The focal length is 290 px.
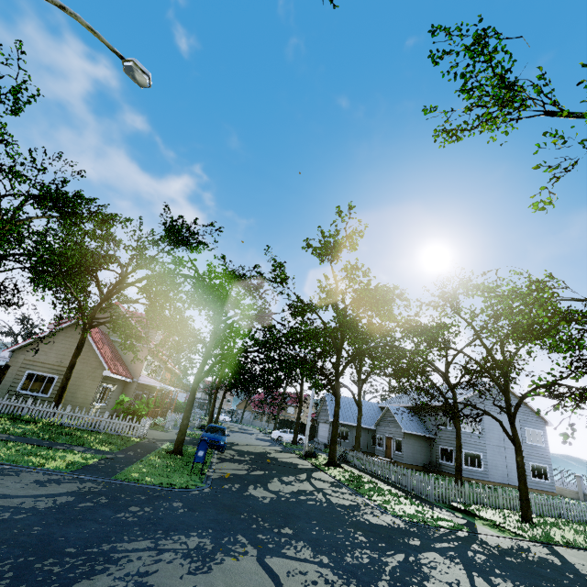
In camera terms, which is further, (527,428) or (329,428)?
(329,428)

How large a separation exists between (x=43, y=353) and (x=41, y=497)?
58.1 feet

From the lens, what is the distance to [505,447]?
27500 millimetres

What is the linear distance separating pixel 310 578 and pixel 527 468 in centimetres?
3241

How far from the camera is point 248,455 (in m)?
19.8

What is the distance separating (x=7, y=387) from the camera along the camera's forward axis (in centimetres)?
1923

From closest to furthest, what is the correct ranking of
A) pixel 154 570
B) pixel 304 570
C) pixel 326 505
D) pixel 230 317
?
pixel 154 570
pixel 304 570
pixel 326 505
pixel 230 317

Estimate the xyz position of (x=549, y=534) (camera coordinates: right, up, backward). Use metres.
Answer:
(10.62, -9.97, -12.16)

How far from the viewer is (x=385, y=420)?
33.8 metres

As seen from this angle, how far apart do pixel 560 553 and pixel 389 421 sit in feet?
77.2

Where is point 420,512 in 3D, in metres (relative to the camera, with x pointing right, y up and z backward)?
(5.18, -8.93, -11.98)

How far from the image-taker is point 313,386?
64.3ft

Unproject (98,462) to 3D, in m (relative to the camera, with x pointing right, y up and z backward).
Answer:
(-7.11, -6.18, -10.71)

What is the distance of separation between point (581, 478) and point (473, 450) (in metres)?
10.0

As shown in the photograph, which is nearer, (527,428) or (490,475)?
(490,475)

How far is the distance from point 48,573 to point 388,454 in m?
33.5

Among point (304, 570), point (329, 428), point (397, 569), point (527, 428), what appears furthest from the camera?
point (329, 428)

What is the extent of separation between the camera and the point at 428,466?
29.1 meters

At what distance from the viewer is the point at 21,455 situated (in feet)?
32.0

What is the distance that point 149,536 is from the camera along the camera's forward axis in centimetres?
593

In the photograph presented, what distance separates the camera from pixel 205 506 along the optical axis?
825 centimetres

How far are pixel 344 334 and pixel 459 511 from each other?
43.1 feet

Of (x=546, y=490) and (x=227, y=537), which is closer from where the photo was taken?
(x=227, y=537)
